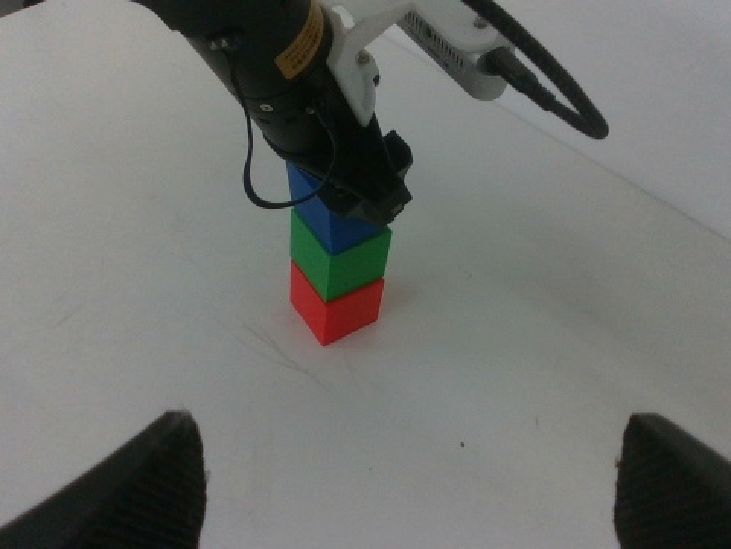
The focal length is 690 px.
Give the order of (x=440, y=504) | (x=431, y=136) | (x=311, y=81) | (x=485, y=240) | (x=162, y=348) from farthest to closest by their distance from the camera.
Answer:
(x=431, y=136)
(x=485, y=240)
(x=162, y=348)
(x=440, y=504)
(x=311, y=81)

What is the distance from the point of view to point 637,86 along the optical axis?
2.071ft

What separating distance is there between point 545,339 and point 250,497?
26.4 cm

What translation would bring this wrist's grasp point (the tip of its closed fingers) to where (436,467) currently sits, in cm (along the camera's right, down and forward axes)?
(4.1, 10.4, 36.4)

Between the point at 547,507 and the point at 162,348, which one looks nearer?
the point at 547,507

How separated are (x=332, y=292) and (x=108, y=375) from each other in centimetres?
17.2

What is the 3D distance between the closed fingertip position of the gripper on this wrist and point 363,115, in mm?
246

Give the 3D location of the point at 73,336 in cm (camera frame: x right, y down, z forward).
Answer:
(-21.5, 4.6, 51.5)

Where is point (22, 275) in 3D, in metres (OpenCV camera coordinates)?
(-0.266, 0.001, 0.543)

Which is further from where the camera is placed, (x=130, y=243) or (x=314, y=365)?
(x=130, y=243)

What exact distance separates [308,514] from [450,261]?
0.25 metres

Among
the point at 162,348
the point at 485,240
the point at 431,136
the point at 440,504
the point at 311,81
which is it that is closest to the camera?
the point at 311,81

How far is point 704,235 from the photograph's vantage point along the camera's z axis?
0.66 meters

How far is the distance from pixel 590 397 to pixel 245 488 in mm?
268

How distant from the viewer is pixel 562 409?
523mm

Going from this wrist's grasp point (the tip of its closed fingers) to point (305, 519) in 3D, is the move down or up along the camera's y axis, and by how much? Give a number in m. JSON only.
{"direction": "down", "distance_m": 0.128}

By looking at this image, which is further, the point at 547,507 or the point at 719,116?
the point at 719,116

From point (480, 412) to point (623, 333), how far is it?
0.507 ft

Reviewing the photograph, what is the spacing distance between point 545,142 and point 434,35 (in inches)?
16.14

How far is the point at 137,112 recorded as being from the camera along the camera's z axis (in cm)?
67.3

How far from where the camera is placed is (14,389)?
1.591 ft

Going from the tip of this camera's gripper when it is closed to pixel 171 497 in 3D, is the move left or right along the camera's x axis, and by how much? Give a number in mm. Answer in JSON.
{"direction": "left", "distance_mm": 37}

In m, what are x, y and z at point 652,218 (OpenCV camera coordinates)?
(0.278, -0.054, 0.665)

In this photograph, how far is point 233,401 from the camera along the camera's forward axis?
19.51 inches

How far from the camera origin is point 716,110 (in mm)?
595

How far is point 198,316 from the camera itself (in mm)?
538

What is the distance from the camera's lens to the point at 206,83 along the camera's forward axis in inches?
27.99
